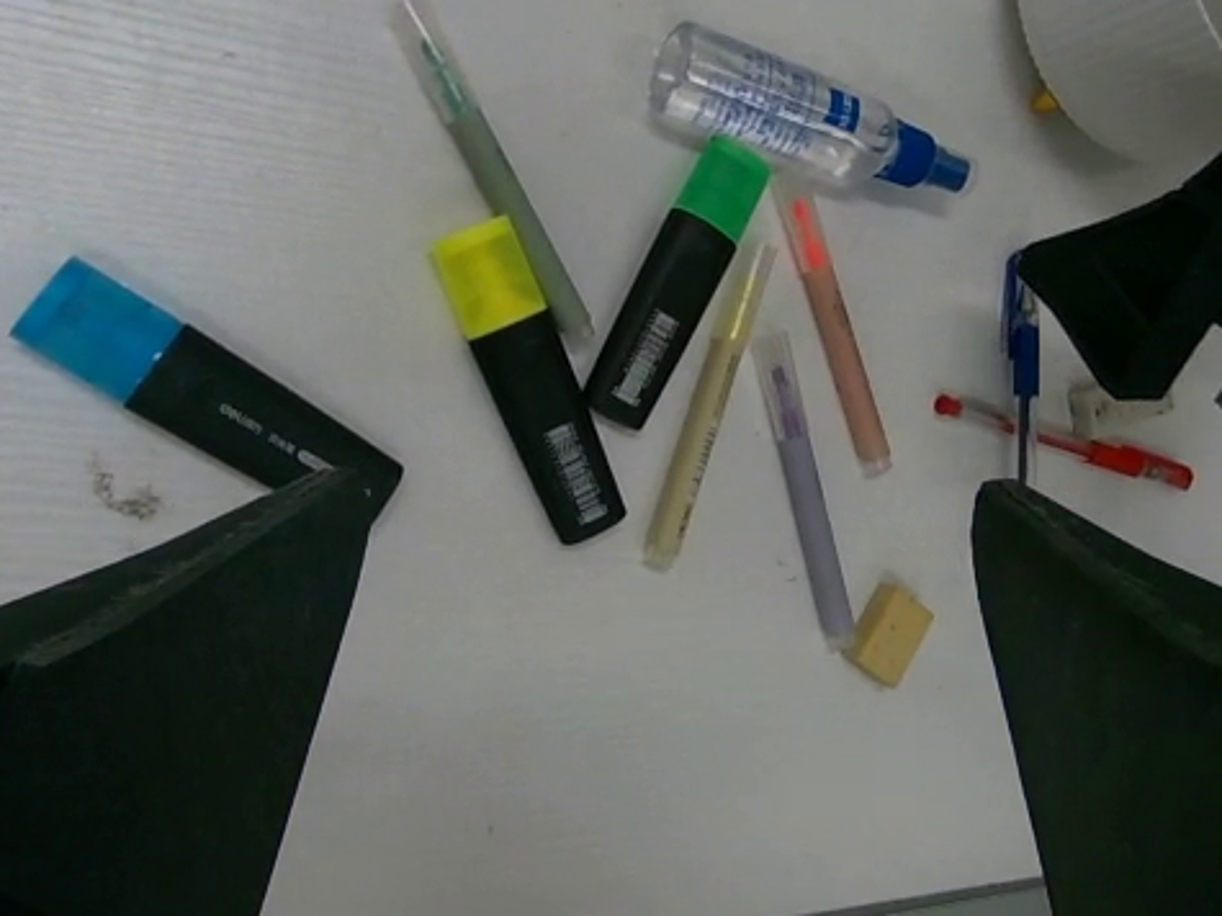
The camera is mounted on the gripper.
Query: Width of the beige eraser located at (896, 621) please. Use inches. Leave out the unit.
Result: 1.0
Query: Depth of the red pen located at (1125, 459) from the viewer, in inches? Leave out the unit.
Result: 17.2
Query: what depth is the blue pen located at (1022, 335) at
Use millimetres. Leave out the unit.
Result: 409
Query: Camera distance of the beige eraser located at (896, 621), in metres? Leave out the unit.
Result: 0.375
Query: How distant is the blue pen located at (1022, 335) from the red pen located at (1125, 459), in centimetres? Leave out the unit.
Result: 8.0
